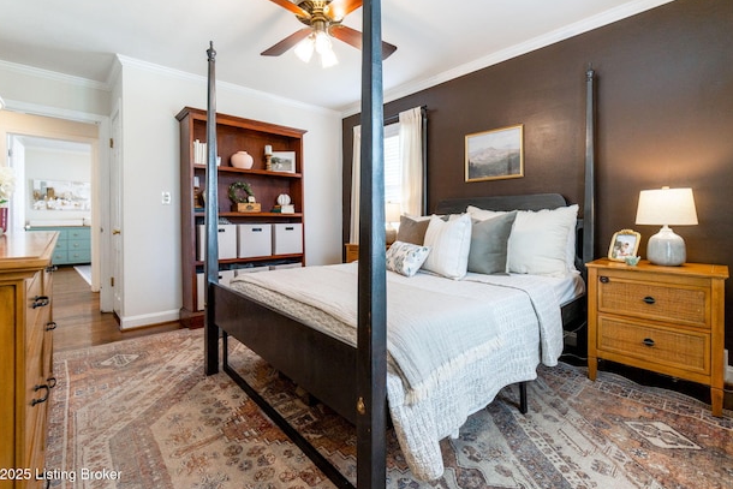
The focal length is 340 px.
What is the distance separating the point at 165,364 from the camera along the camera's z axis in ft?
8.18

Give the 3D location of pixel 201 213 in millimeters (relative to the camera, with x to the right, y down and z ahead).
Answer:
(-1649, -314, 3455)

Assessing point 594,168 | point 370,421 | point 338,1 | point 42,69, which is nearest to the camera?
point 370,421

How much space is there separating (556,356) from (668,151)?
1.61 m

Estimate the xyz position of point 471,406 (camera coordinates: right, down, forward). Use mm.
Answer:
(439, 674, 1430)

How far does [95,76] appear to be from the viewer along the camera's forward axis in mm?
3537

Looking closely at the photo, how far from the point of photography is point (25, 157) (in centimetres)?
737

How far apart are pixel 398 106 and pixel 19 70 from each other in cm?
374

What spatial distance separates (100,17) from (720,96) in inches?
167

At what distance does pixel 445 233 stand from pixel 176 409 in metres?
1.91

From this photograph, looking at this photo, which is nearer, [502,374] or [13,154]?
[502,374]

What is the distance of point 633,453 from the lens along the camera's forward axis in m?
1.50

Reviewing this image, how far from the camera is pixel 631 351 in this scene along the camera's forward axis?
2031 millimetres

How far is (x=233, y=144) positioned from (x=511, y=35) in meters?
3.04

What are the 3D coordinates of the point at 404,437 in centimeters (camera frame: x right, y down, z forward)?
(12, 62, 111)

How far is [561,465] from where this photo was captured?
144 centimetres

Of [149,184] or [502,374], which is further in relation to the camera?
[149,184]

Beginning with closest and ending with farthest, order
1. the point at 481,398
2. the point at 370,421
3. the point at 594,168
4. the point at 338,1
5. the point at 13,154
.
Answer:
the point at 370,421
the point at 481,398
the point at 338,1
the point at 594,168
the point at 13,154

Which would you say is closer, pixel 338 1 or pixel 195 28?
pixel 338 1

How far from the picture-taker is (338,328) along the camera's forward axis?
4.61 ft

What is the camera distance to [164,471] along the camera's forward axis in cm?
144

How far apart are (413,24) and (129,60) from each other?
263 centimetres

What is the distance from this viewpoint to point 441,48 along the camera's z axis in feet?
9.81
